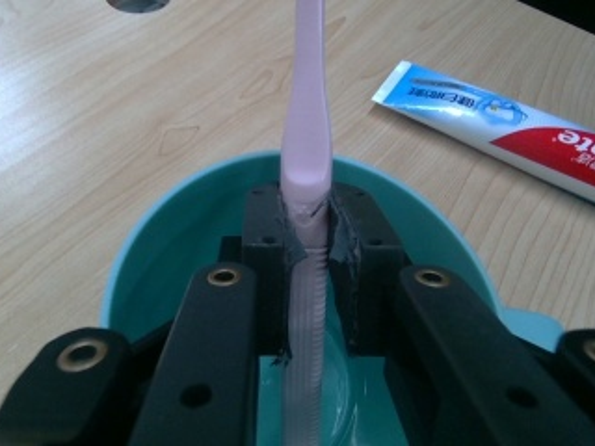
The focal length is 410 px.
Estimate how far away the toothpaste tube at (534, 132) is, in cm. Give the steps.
Actual size ~ 3.7 cm
Edge pixels: (520, 168), (544, 111)
Apparent size = sqrt((544 - 520)**2 + (168 - 111)**2) = 62 px
Depth = focal length * actual size / apparent size = 410 * 3.7 / 62 = 24.5 cm
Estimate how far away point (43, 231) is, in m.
0.20
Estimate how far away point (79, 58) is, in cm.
26.6
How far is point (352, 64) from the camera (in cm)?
29.3
